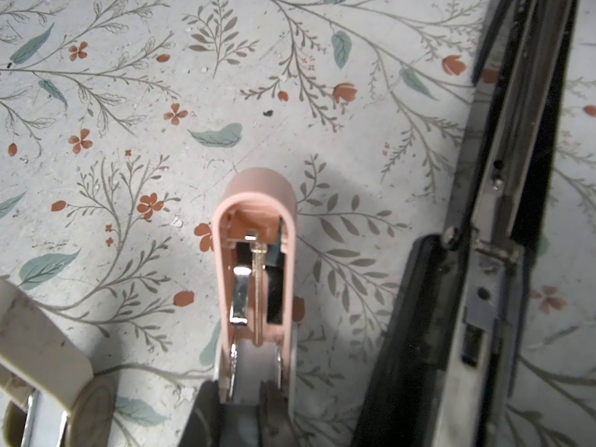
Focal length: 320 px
Input: From the camera, how far is point (259, 418)?
Output: It's about 0.082 m away.
Input: From the camera's point of view, which is nearer: point (0, 228) or point (48, 71)?
Output: Point (0, 228) is in front.
Input: Point (400, 27) or point (181, 203), farther from camera?
Output: Point (400, 27) is more distant.
